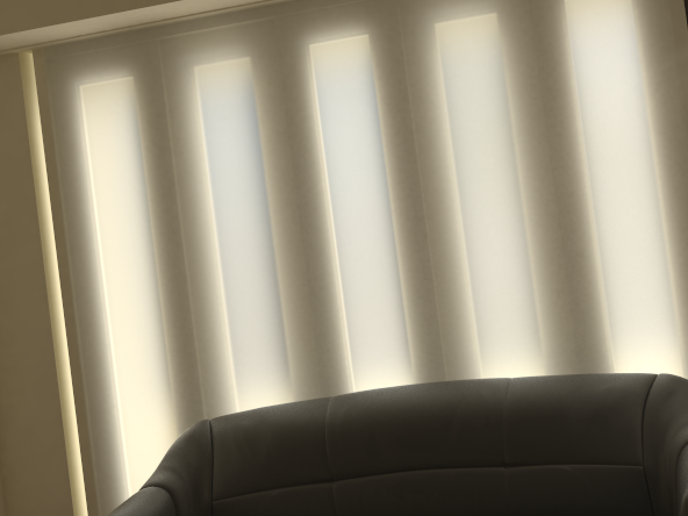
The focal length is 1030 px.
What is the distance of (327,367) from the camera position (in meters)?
4.45

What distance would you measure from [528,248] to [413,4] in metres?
1.13

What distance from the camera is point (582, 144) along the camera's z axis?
13.4 ft

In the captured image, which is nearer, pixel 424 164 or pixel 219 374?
pixel 424 164

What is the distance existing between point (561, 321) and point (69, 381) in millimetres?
2317

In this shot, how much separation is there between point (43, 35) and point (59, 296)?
1201 millimetres

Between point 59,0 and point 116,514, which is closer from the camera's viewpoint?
point 116,514

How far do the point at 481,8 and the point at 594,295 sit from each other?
4.16 ft

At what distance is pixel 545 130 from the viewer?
4130 millimetres

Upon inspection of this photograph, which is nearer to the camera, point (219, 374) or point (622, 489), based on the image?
point (622, 489)

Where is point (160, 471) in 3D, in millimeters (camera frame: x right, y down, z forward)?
(-730, 856, 4277)

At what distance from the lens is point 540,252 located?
4.15 metres

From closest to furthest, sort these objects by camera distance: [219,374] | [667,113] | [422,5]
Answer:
[667,113]
[422,5]
[219,374]

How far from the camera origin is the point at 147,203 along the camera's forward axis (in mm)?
4676

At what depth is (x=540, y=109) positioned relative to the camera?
4130 mm

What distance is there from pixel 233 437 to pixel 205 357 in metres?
0.52

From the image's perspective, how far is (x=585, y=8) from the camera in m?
4.06

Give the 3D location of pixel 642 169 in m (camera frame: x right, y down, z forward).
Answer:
(1.19, -0.35, 4.02)

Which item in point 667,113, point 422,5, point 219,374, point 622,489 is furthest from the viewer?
point 219,374

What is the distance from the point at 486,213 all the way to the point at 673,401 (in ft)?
3.51

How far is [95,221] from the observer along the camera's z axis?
4.76 m

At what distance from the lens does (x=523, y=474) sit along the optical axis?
12.4ft

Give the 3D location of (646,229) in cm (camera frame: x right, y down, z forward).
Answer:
(121, -11, 402)
